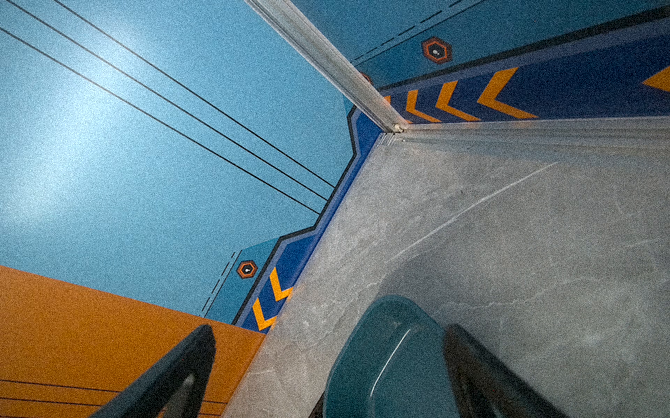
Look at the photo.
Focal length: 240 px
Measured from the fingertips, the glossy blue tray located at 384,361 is 24.5 cm away.
